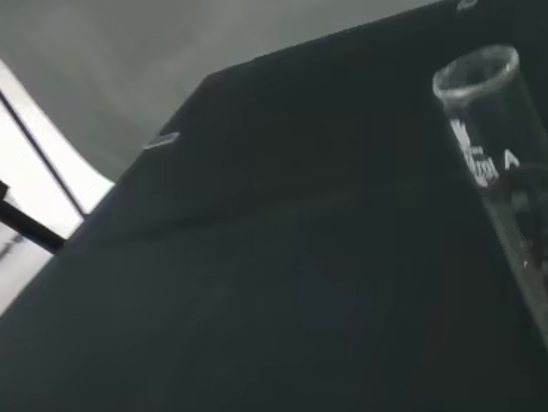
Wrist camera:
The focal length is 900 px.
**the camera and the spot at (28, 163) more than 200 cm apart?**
Yes.

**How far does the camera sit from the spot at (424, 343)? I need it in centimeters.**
~50.7 cm.

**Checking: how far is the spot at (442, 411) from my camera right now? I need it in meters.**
~0.460 m.

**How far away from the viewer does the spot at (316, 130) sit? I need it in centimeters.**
~81.3 cm.

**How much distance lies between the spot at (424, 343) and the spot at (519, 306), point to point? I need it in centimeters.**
~5.5 cm.

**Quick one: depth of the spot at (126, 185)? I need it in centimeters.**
~91.6 cm.

